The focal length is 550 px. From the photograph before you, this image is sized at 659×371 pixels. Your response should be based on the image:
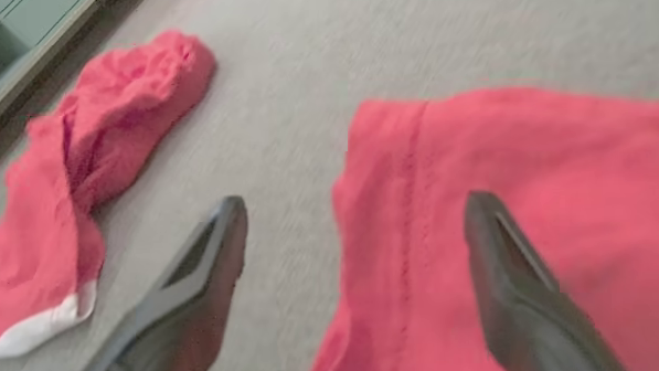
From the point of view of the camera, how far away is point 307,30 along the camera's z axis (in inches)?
13.44

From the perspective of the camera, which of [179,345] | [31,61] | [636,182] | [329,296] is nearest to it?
[179,345]

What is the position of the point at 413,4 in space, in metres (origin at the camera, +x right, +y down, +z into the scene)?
(0.045, -0.096, 0.286)

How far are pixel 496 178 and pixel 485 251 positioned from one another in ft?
0.128

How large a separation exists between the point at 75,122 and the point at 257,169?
14.7cm

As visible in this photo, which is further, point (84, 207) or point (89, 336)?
point (84, 207)

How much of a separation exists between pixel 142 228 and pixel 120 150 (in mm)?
61

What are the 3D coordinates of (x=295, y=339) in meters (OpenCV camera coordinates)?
(-0.012, 0.055, 0.196)

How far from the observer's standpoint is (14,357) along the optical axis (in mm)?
313

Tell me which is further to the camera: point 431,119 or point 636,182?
point 431,119

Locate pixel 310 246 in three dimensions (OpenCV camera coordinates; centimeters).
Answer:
(-0.7, 2.4, 21.6)

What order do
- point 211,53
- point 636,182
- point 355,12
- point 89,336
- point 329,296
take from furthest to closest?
point 211,53
point 355,12
point 89,336
point 329,296
point 636,182

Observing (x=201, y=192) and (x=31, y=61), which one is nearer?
(x=201, y=192)

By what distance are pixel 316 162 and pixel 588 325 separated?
17.8 cm

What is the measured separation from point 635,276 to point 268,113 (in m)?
0.230

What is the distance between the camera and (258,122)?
300 mm

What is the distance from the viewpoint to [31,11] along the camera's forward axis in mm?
1975

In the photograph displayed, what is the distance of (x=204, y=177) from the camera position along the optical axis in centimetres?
29.9

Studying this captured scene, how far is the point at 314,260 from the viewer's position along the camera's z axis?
211 millimetres

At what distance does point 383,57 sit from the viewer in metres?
0.268

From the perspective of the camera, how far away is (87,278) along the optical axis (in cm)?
29.8

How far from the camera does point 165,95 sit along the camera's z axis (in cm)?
34.4

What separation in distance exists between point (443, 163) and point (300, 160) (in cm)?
13.2
